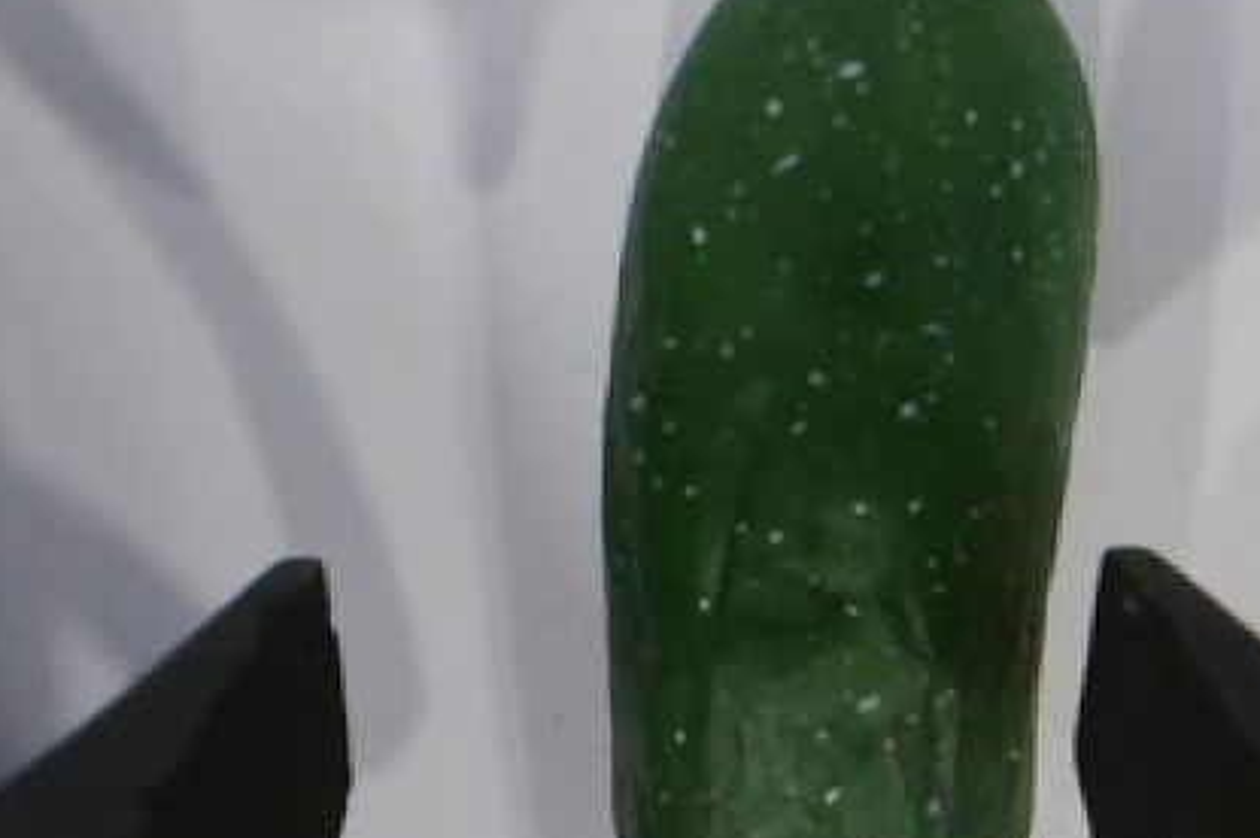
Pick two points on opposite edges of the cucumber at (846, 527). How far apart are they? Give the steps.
True size ≈ 3.8 cm
Edges: (606, 504), (1053, 547)
Size in pixels = sqrt((1053 - 606)^2 + (547 - 504)^2) = 449 px
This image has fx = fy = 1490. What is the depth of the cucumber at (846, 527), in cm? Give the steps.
Depth = focal length * true size / size in pixels = 1490 * 3.8 / 449 = 12.6 cm
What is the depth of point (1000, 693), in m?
0.122
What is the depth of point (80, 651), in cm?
19.4
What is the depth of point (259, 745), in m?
0.099
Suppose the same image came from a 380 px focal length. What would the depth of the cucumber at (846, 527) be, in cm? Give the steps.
Depth = focal length * true size / size in pixels = 380 * 3.8 / 449 = 3.2 cm
